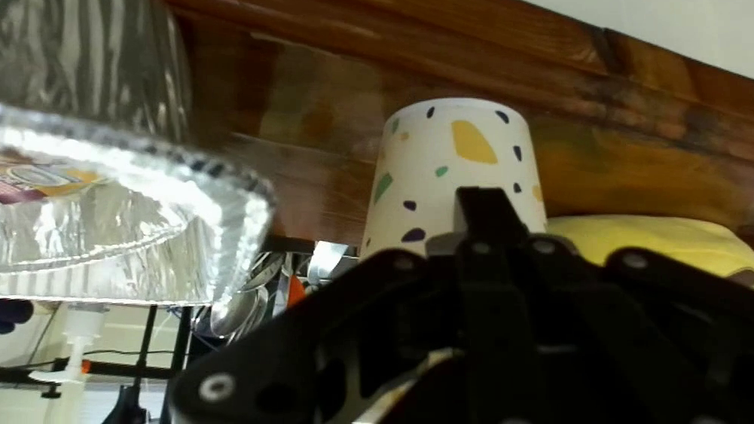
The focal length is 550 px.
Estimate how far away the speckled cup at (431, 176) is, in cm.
19.8
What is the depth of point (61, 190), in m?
0.276
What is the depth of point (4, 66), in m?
0.090
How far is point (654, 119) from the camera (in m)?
0.223
